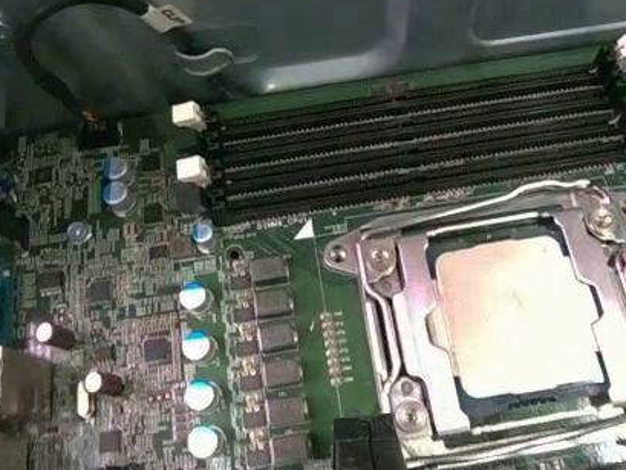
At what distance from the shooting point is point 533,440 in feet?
0.55

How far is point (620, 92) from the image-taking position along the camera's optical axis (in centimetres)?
19.2

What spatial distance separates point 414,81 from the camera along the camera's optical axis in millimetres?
211

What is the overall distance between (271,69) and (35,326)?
0.363 ft

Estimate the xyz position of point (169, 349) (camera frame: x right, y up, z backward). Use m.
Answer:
(-0.043, -0.034, -0.185)

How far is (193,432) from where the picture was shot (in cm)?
16.8

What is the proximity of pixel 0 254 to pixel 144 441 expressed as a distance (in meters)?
0.08

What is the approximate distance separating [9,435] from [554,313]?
0.510 feet

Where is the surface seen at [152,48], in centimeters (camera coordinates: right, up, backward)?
(-4.9, 5.7, -18.5)

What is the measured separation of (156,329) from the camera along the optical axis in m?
0.19

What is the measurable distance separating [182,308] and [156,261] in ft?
0.06

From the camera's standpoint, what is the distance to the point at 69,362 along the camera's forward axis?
0.19 metres

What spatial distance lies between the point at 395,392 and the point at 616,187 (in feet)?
0.32

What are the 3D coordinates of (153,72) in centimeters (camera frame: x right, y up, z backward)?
(-5.2, 5.3, -19.6)

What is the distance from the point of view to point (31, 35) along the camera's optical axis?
164mm

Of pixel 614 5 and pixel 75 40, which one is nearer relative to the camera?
pixel 75 40

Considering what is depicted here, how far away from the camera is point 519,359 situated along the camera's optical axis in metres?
0.17

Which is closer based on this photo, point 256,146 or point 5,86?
point 5,86

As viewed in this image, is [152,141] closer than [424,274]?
No

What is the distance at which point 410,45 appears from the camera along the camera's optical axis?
0.20 meters

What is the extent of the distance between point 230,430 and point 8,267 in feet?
0.29
